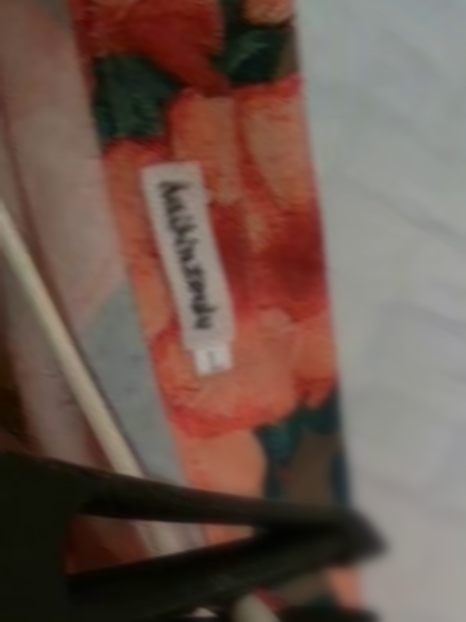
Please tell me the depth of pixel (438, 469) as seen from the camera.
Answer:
about 53.5 centimetres
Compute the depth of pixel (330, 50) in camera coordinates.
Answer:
about 65.3 centimetres
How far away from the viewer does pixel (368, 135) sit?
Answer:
about 63.5 centimetres
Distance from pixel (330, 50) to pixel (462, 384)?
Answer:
about 23.9 centimetres
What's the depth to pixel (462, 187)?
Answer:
about 64.3 centimetres
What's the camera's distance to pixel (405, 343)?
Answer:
about 57.1 centimetres
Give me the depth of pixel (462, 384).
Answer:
about 57.0 centimetres
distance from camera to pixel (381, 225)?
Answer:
about 60.6 centimetres
